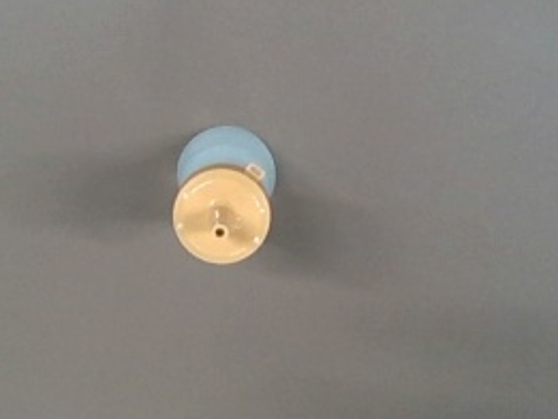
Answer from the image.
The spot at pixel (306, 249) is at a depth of 24.3 inches.
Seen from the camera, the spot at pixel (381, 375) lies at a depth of 25.1 inches.
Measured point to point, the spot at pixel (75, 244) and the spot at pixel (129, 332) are 3.1 inches apart.
